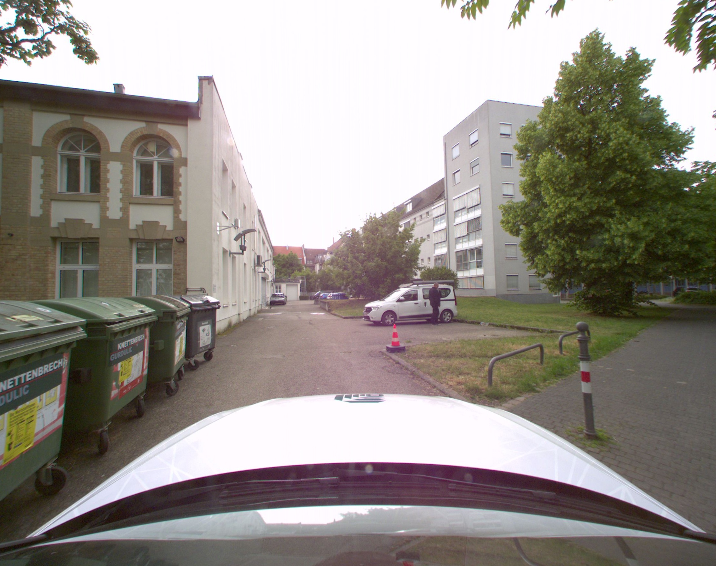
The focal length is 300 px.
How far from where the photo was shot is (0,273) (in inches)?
347

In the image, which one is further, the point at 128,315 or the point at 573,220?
the point at 573,220

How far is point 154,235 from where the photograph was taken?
9.74 m

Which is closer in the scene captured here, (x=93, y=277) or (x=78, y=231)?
(x=78, y=231)

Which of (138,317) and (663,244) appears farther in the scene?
(663,244)

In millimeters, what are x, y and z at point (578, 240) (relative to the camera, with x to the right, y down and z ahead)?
(9938, -1874, 13655)

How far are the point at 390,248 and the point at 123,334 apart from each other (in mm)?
21738

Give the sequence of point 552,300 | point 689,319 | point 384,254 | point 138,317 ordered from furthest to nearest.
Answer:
1. point 552,300
2. point 384,254
3. point 689,319
4. point 138,317

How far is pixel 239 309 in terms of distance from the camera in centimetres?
1520

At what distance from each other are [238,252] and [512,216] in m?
14.5

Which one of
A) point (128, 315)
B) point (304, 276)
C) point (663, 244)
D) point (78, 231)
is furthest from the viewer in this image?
point (304, 276)

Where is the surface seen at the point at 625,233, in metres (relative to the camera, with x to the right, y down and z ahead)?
(10.47, -1.93, 11.89)

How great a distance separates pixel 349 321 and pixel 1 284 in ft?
41.6

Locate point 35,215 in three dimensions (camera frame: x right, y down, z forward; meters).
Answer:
(-9.87, -2.05, 9.06)

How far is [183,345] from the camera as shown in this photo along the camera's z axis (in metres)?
4.81

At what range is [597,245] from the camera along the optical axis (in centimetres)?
1318

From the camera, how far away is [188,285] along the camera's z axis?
388 inches

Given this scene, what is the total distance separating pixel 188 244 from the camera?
32.5 ft

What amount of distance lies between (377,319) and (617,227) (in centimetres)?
1038

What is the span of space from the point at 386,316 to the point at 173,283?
26.3ft

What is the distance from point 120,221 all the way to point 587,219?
18320 mm

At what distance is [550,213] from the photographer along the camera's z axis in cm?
1372

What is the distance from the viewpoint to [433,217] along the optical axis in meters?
39.4
